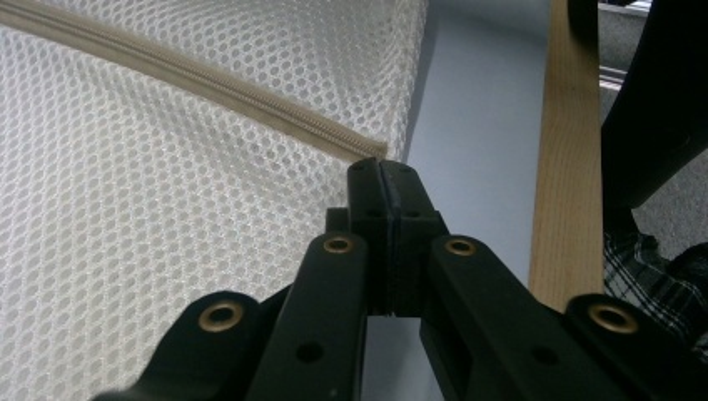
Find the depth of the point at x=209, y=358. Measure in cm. 5.0 centimeters
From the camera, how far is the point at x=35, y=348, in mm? 85 millimeters
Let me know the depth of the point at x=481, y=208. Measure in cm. 11.6 centimeters
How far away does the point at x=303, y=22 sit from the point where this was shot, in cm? 14.1 centimeters
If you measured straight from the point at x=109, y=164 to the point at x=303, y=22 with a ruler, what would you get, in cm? 8.6 centimeters
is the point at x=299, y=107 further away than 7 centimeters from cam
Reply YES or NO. YES
